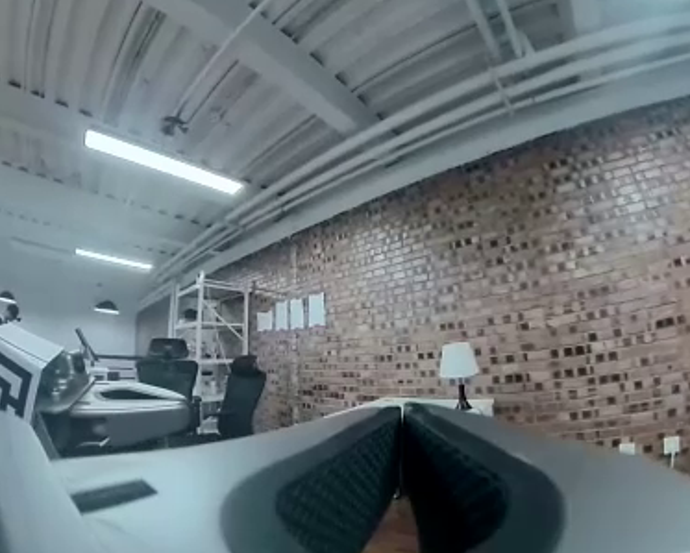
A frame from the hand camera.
Between the spot at [400, 165] and the spot at [189, 239], how far is it, in meters? 3.90 metres
What's the z-distance of the spot at [189, 239] from the camera, in meters? 4.55 metres
In three-dimensional space, how far apart are the spot at [587, 69] and the spot at [616, 350], in meters? 1.57 metres
